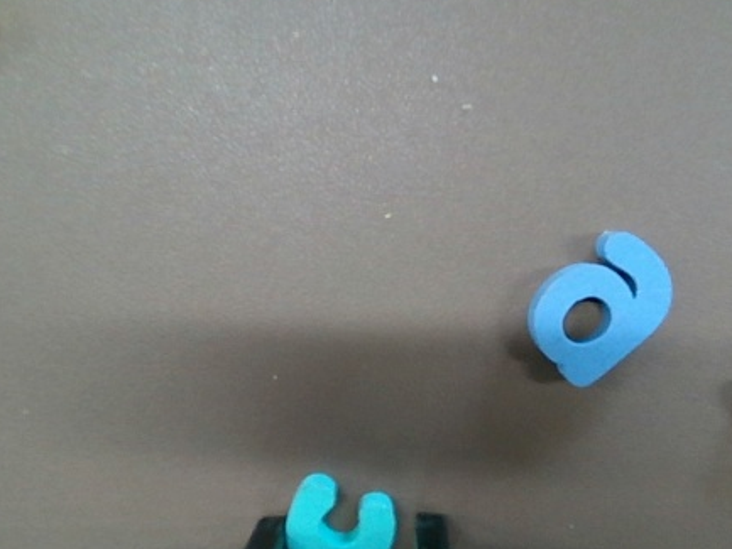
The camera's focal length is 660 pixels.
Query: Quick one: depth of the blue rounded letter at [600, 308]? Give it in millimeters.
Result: 146 mm
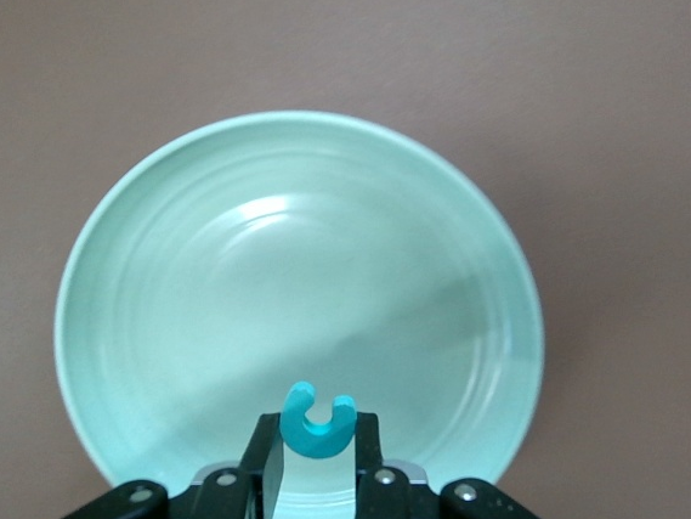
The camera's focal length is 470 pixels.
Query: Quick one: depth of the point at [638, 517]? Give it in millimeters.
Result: 224 mm
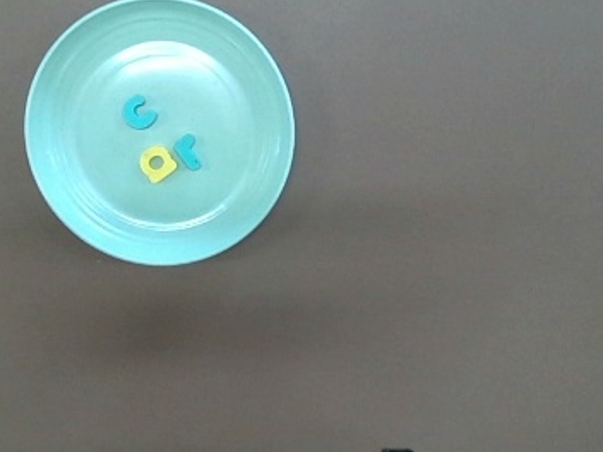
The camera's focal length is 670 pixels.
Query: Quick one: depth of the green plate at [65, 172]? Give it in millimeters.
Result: 484 mm
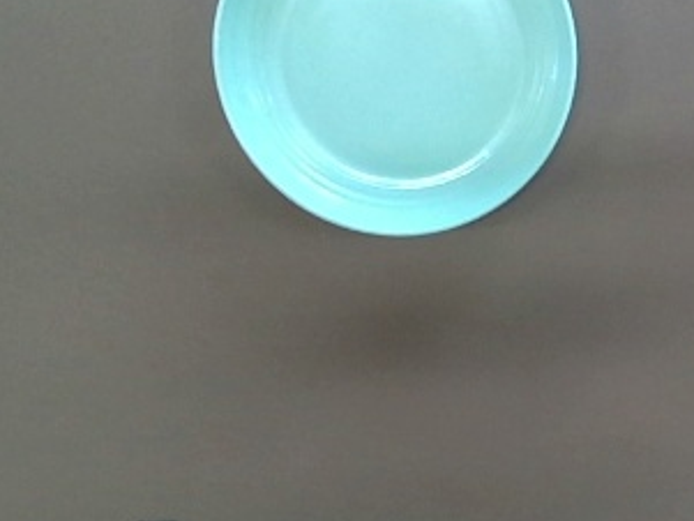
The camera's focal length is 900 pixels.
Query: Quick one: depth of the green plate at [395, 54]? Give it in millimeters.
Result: 499 mm
